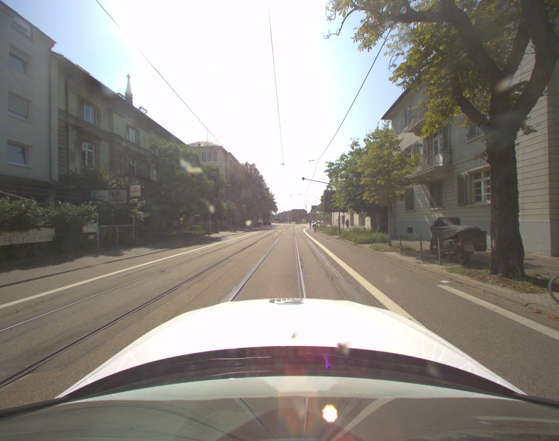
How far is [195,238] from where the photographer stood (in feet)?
68.5

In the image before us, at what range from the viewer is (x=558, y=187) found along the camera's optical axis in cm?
742

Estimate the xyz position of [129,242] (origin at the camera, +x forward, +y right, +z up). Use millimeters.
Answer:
(14122, -10379, -1531)

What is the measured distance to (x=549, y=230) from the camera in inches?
295

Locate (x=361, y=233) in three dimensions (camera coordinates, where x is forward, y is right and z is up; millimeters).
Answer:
(15744, 5873, -1098)

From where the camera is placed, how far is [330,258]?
8615mm

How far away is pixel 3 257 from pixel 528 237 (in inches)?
780

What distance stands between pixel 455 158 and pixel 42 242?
20.7 m

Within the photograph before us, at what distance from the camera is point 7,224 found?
7716mm

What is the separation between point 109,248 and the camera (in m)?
13.2

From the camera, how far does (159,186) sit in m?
19.4

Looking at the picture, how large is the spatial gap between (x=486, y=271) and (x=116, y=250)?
1684 cm

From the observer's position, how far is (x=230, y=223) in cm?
3739

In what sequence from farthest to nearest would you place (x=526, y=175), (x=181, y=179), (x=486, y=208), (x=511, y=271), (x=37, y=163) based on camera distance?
(x=181, y=179), (x=37, y=163), (x=486, y=208), (x=526, y=175), (x=511, y=271)

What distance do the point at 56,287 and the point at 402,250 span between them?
41.8 ft

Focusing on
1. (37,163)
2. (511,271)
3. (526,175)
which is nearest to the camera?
(511,271)

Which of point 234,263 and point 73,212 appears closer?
point 234,263

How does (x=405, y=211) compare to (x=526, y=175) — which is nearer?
(x=526, y=175)

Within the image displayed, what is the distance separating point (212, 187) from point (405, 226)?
18712 millimetres

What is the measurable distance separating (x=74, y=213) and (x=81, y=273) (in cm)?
505

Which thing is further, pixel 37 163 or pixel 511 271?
pixel 37 163

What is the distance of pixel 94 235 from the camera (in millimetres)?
11349

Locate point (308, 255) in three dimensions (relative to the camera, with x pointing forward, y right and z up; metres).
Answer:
(9.45, 1.11, -1.61)
